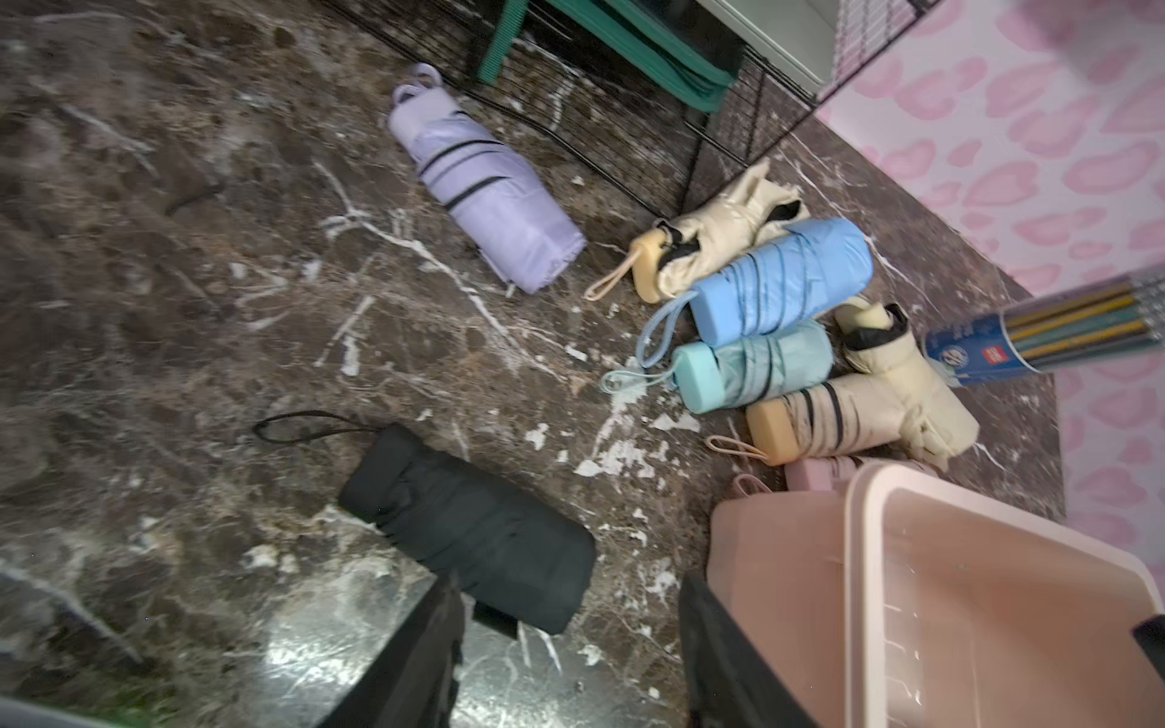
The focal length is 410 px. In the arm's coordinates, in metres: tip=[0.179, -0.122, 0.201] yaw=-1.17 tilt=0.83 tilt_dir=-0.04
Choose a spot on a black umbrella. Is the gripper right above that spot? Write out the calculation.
Black umbrella: at (472, 523)
Where the gripper would land: (453, 525)
Offset right in the picture ≈ 0.011 m
Offset up in the picture ≈ 0.001 m
Picture right, in the arm's axes = (cos(yaw), sin(yaw)) = (cos(-1.17), sin(-1.17)) = (0.390, -0.921)
Picture up, in the arm's axes = (-sin(yaw), cos(yaw)) = (0.921, 0.390)
Move = offset right · picture right + offset up · picture up = 0.011 · (0.390, -0.921) + 0.001 · (0.921, 0.390) = (0.005, -0.010) m
Target = tip + move = (0.179, -0.122) + (0.005, -0.010) = (0.184, -0.132) m
Distance to move = √(0.005² + (-0.010)²) = 0.011 m
Lined up (within 0.02 m)? 0.011 < 0.02, so yes
